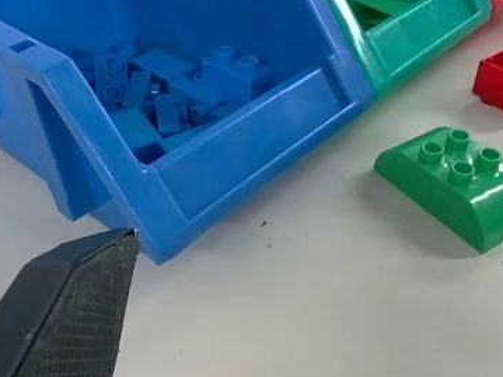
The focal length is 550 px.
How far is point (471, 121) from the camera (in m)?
0.280
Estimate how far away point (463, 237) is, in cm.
21.6
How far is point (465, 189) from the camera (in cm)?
21.2
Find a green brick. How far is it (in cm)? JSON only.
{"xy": [461, 180], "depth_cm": 21.1}
